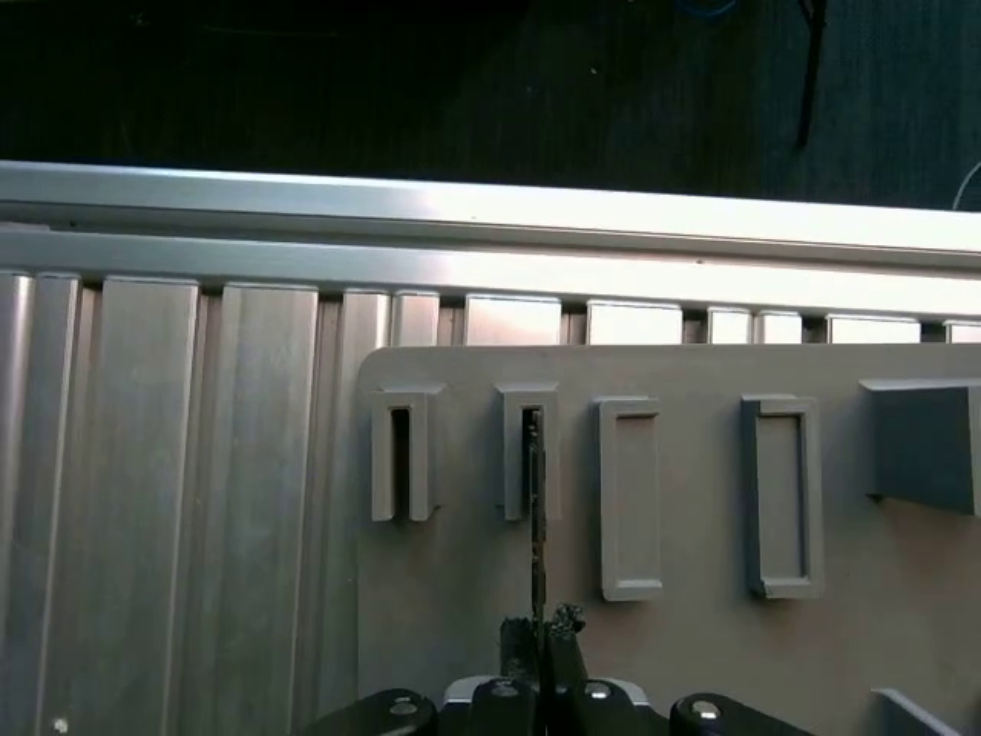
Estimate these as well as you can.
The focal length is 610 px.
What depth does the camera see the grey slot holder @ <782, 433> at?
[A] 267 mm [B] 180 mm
B
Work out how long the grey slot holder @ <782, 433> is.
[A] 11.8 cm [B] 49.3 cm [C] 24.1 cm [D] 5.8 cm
D
